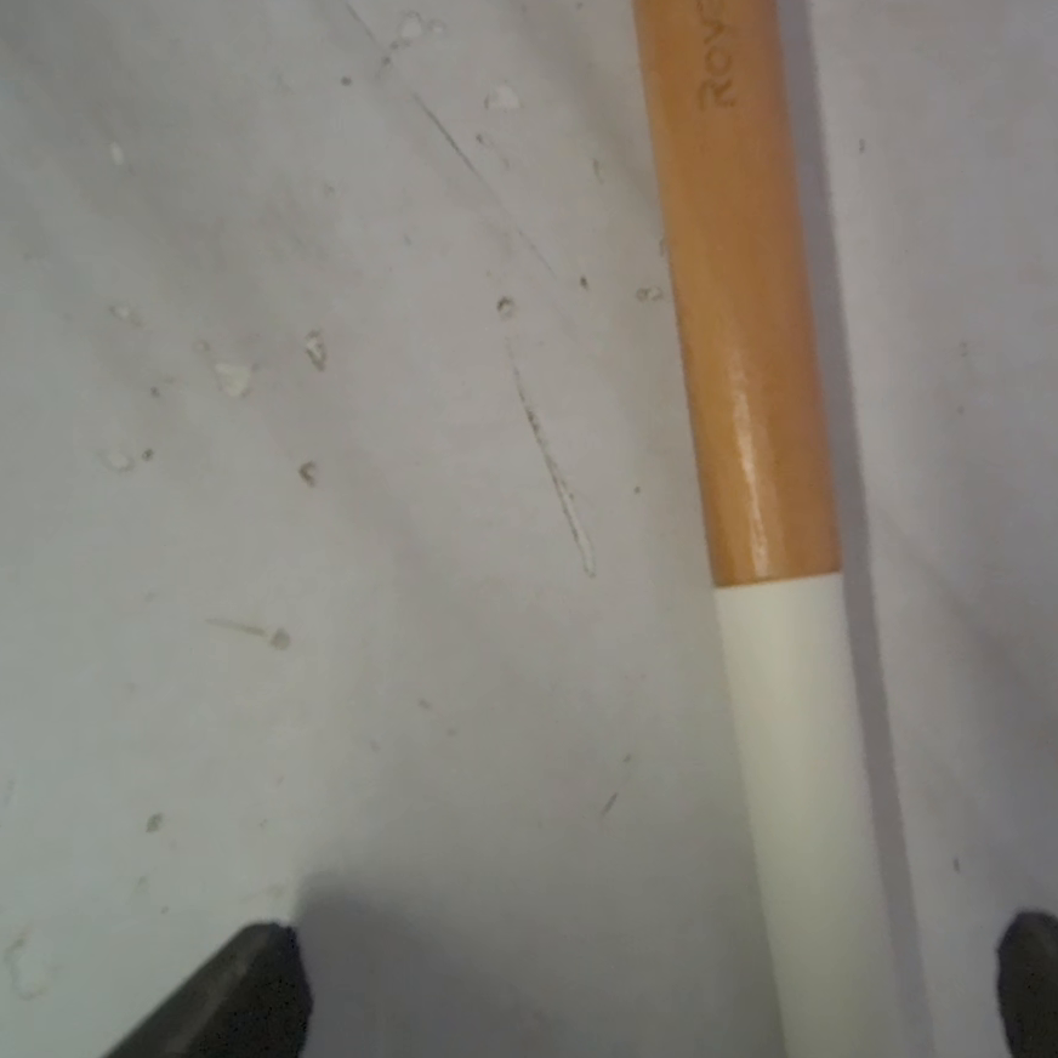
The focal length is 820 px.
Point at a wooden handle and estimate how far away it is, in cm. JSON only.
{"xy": [740, 322], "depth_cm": 10.8}
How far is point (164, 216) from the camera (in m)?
0.108
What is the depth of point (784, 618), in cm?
10.6
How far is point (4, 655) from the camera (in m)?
0.096
